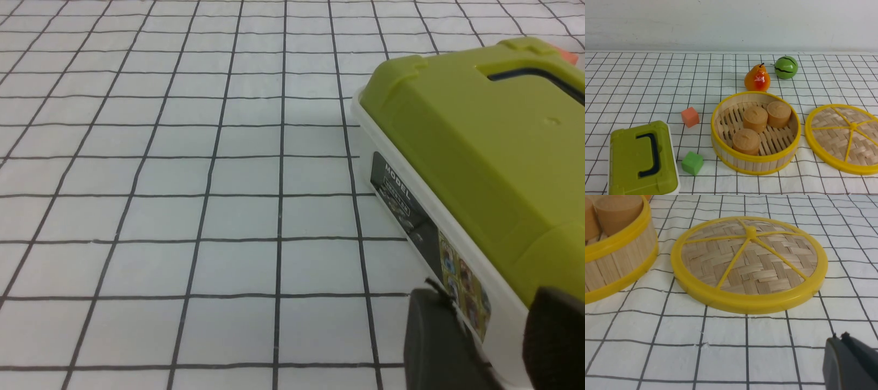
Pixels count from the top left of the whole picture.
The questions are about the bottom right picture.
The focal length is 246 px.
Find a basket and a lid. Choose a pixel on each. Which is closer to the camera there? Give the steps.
Basket: pixel (606, 262), depth ~ 28.0 cm
Lid: pixel (750, 262), depth ~ 31.2 cm
Depths: 28.0 < 31.2
Closer: basket
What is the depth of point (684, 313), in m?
0.286
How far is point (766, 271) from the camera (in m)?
0.303
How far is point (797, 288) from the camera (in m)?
0.292
